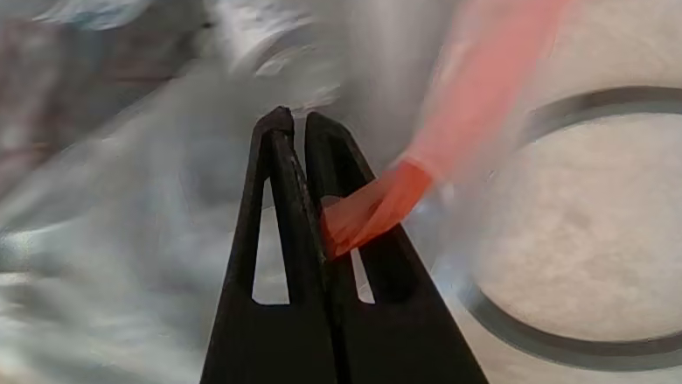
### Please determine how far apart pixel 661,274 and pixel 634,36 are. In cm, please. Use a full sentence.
The Euclidean distance from pixel 661,274 to pixel 634,36 measures 20.3cm.

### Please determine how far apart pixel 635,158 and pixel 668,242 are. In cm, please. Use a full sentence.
The Euclidean distance from pixel 635,158 to pixel 668,242 measures 8.3cm.

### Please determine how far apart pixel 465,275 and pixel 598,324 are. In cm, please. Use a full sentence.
The Euclidean distance from pixel 465,275 to pixel 598,324 measures 12.1cm.

